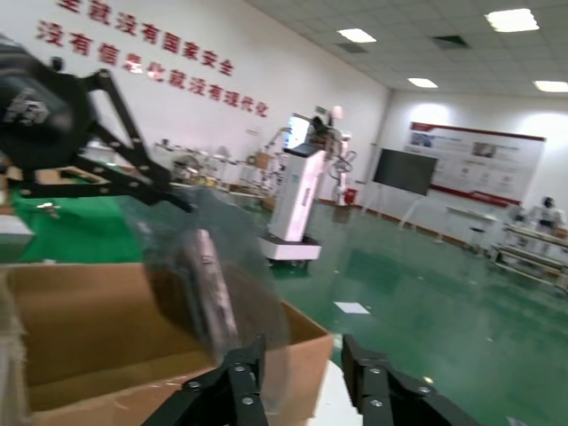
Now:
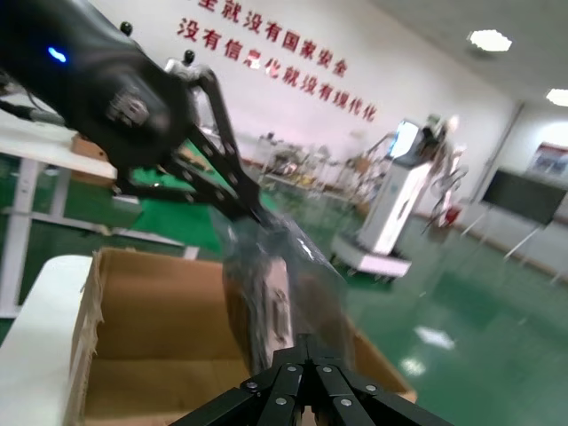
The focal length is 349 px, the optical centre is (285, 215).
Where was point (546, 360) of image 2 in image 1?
[442, 305]
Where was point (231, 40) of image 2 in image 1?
[104, 44]
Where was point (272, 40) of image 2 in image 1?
[151, 42]
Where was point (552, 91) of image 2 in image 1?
[413, 78]
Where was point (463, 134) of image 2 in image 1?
[348, 121]
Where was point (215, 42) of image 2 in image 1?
[85, 46]
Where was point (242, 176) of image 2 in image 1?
[152, 164]
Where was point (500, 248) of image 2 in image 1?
[394, 220]
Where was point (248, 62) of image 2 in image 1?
[127, 67]
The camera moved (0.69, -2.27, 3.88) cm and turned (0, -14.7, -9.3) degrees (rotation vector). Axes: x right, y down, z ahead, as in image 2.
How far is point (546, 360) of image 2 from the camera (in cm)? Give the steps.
Match in image 1: (442, 305)
Lens distortion: small
Corrected for the turn = (442, 305) rotated by (0, 14.7, 9.3) degrees = (545, 356)
Shift in y = 356 − 360 = -4 px, too small to triangulate
Depth by eye ≈ 294.7 cm
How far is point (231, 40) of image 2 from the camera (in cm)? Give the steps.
Match in image 1: (104, 44)
Lens distortion: small
Corrected for the turn = (104, 44) rotated by (0, 14.7, 9.3) degrees = (232, 40)
Shift in x = 232 − 231 = 1 px, too small to triangulate
Depth by eye ≈ 556.1 cm
